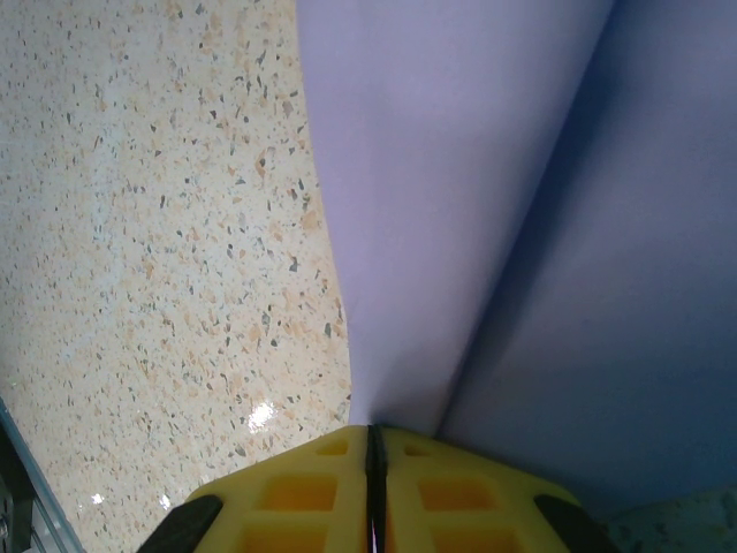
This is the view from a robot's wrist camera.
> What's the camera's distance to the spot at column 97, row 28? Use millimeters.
~149 mm
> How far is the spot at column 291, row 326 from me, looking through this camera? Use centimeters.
~10.7 cm
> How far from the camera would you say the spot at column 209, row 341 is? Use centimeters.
~13.0 cm
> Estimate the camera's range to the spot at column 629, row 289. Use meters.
~0.061 m
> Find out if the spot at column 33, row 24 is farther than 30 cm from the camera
nope
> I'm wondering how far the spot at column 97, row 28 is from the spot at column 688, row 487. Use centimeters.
~19.6 cm
